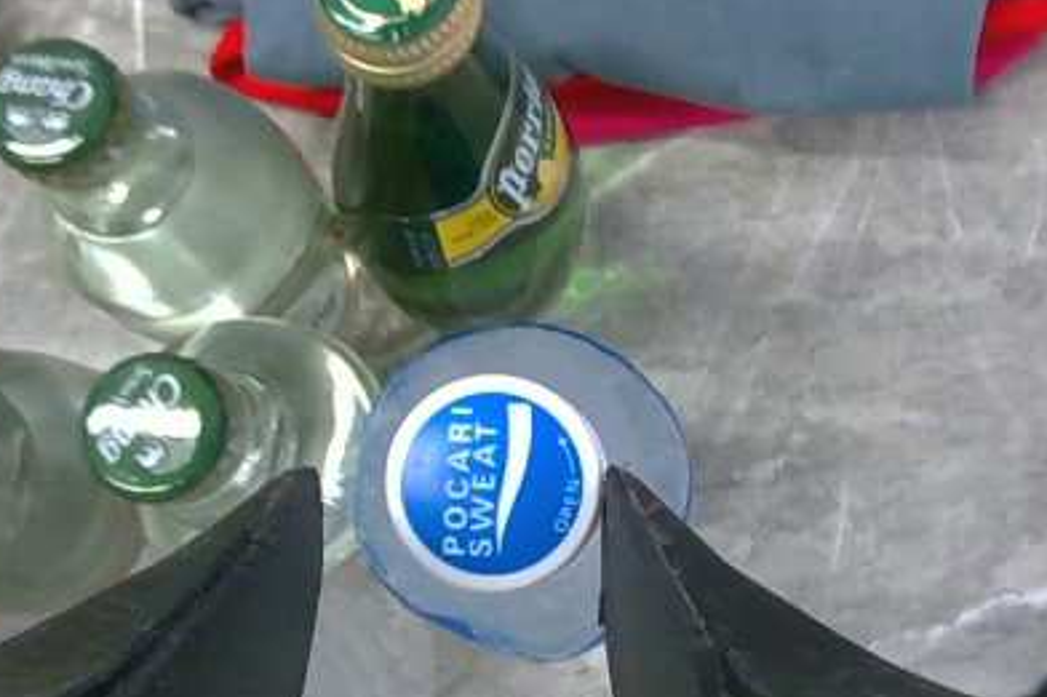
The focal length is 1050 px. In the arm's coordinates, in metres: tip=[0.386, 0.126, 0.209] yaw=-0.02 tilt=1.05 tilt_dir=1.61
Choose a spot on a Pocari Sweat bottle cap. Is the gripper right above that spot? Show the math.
Pocari Sweat bottle cap: at (492, 468)
Where the gripper would land: (454, 497)
Error right in the picture ≈ 0.006 m
Error up in the picture ≈ 0.003 m
Picture right, in the arm's axes = (cos(yaw), sin(yaw)) = (cos(-0.02), sin(-0.02)) = (1.000, -0.020)
Picture up, in the arm's axes = (-sin(yaw), cos(yaw)) = (0.020, 1.000)
Move = error right * picture right + error up * picture up = 0.006 * (1.000, -0.020) + 0.003 * (0.020, 1.000) = (0.006, 0.003) m
New position = tip + move = (0.386, 0.126) + (0.006, 0.003) = (0.392, 0.129) m
Distance to move = sqrt(0.006^2 + 0.003^2) = 0.007 m
Lined up (within 0.02 m)? 0.007 < 0.02, so yes
